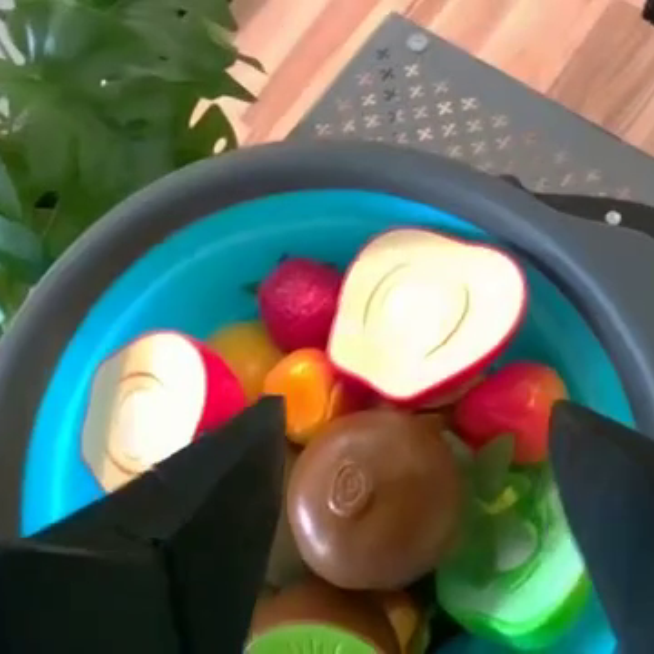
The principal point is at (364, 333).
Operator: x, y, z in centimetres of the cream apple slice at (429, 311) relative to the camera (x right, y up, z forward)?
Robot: (2.0, 0.6, 17.5)
